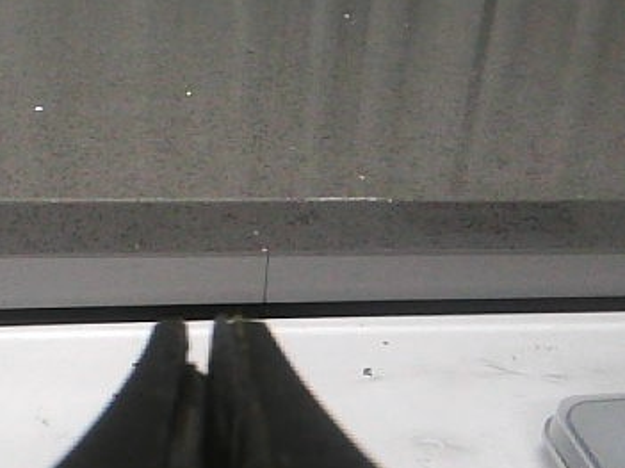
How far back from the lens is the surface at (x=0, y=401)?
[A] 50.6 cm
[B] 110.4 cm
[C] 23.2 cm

A

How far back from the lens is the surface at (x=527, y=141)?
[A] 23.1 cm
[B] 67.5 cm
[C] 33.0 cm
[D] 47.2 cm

B

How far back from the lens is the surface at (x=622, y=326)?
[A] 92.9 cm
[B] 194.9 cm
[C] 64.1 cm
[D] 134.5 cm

C

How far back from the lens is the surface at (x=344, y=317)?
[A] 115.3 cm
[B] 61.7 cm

B

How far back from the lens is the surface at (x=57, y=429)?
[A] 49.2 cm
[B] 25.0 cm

A

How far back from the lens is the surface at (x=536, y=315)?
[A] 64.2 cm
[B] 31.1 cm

A

